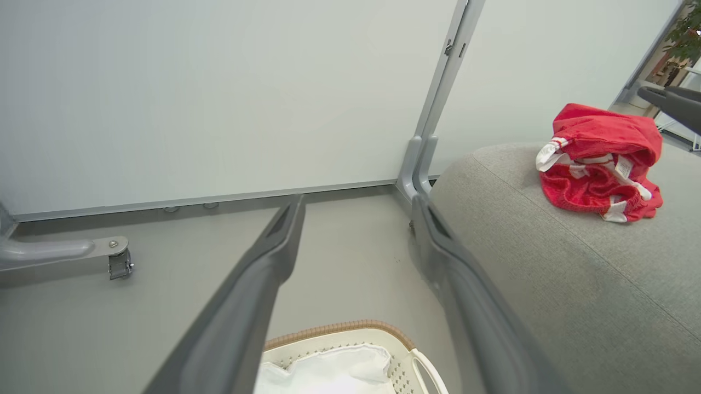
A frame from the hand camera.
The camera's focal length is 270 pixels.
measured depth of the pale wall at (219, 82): 53 cm.
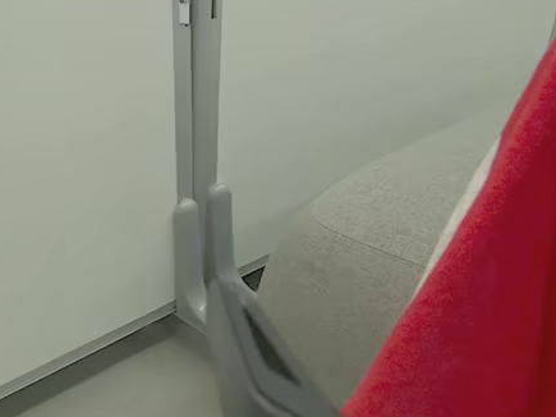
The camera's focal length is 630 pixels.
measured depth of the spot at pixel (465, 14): 124 cm.
